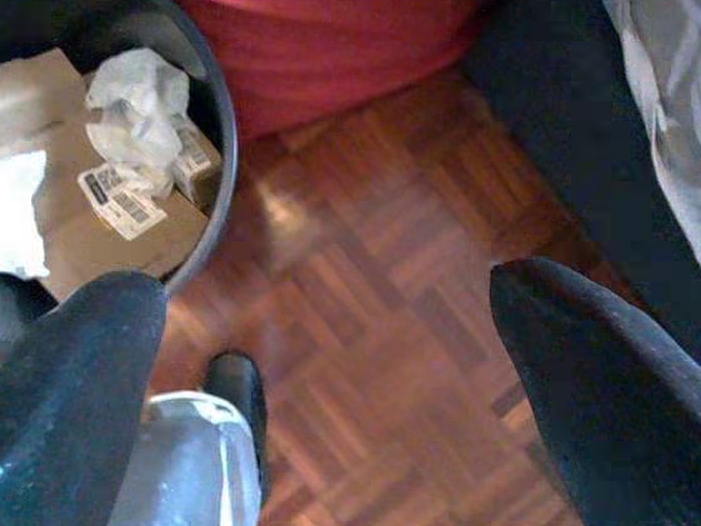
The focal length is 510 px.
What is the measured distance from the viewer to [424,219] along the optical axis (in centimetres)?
66.1

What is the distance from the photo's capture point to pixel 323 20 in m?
0.423

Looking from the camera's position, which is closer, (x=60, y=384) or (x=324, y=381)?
(x=60, y=384)

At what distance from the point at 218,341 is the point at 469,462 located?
361mm

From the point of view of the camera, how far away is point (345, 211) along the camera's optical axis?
2.140ft

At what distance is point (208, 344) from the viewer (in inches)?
25.17

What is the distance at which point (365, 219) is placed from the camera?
2.147ft

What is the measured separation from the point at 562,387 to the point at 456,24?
570mm

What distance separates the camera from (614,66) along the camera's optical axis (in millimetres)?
452

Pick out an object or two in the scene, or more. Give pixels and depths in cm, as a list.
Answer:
- red cushion (344,23): 44.0 cm

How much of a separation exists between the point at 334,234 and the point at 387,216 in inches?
2.88

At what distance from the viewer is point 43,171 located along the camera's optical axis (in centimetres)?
46.0

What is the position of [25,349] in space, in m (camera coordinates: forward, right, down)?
(0.066, -0.044, 0.012)

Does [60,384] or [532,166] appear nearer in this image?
[60,384]

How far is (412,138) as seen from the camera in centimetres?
65.5

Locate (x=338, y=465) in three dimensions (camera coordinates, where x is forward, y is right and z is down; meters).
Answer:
(0.650, -0.017, 0.260)

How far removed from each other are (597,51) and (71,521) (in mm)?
520
